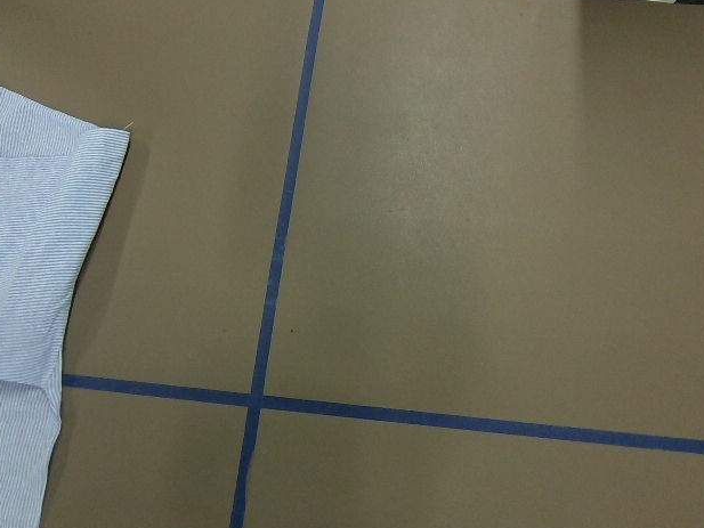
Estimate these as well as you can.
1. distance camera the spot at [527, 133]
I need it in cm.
46.3
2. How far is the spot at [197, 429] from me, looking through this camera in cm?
40.7
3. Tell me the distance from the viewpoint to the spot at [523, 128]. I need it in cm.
46.5
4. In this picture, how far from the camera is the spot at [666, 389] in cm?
40.4
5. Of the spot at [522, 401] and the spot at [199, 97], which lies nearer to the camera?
spot at [522, 401]
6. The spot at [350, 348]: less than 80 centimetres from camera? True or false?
true
